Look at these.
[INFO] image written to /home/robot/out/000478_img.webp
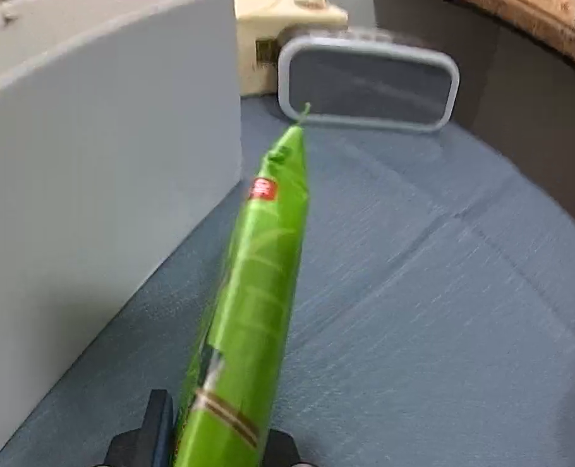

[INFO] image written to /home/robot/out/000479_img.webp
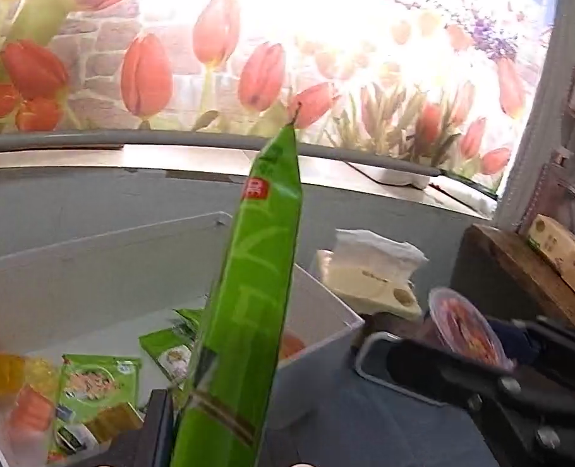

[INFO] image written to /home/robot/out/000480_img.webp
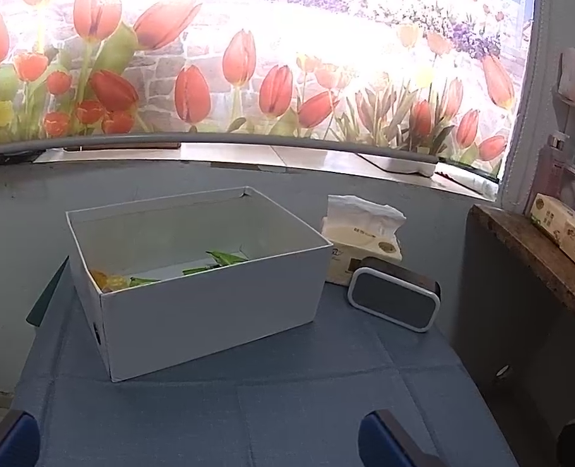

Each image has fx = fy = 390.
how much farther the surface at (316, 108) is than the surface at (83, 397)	35.8 cm
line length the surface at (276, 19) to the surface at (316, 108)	17.7 cm
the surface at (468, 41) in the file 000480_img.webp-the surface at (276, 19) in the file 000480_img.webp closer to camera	the surface at (276, 19) in the file 000480_img.webp
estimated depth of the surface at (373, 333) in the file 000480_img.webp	52.9 cm
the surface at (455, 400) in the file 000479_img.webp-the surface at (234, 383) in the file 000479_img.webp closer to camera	the surface at (234, 383) in the file 000479_img.webp
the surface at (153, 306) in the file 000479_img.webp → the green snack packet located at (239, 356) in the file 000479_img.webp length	38.0 cm
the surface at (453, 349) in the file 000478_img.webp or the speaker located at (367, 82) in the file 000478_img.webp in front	the surface at (453, 349) in the file 000478_img.webp
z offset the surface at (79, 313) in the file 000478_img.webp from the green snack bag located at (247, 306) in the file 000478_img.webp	6.4 cm
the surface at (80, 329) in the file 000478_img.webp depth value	13.8 cm
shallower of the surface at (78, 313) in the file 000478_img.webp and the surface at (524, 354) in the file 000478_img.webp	the surface at (78, 313) in the file 000478_img.webp
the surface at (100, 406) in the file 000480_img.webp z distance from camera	32.9 cm
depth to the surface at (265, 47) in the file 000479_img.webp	45.1 cm
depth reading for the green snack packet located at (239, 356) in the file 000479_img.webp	6.3 cm
